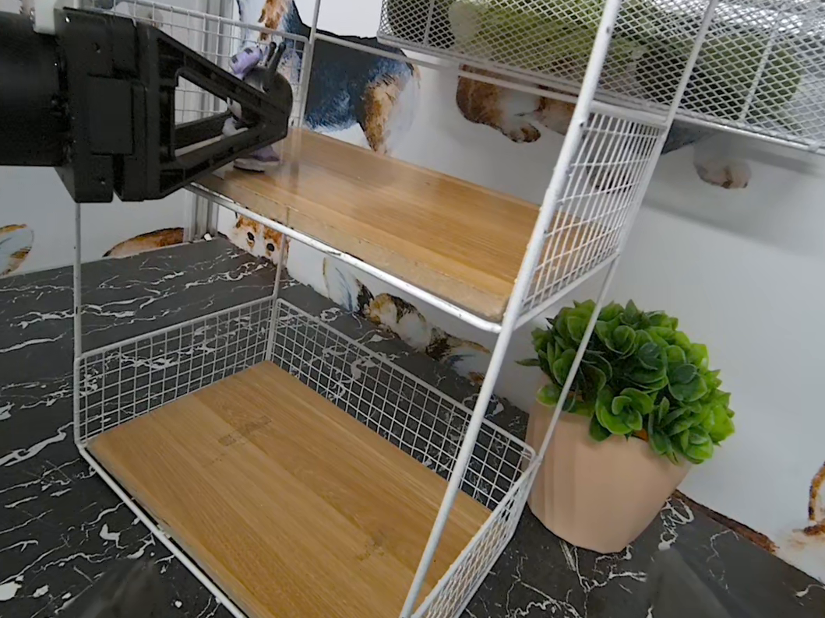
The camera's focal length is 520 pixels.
fingertips → the rack at (x=346, y=529):
32.6 centimeters
